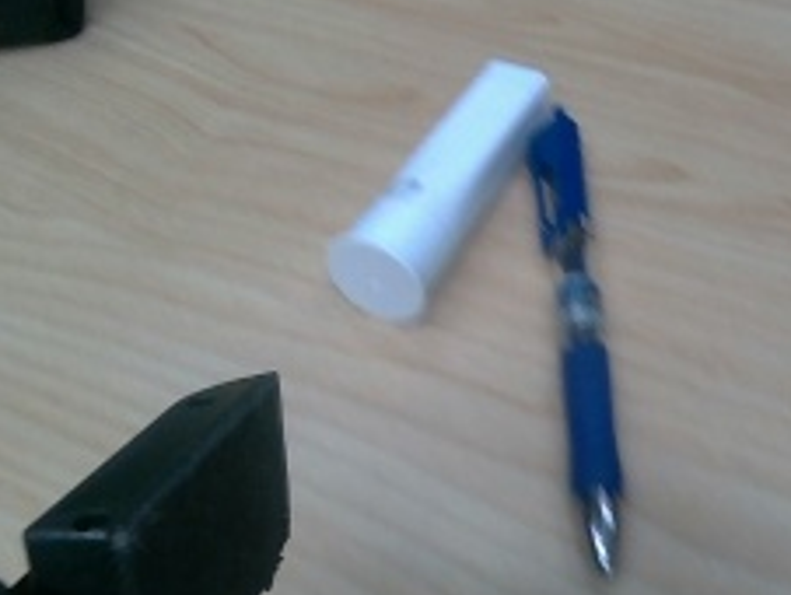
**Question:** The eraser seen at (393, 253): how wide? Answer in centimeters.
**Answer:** 2.4 cm

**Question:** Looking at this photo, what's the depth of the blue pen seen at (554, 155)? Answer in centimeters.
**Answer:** 21.7 cm

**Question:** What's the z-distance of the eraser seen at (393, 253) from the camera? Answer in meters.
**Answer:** 0.179 m

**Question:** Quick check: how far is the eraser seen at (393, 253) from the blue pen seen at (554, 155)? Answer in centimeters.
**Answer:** 6.5 cm

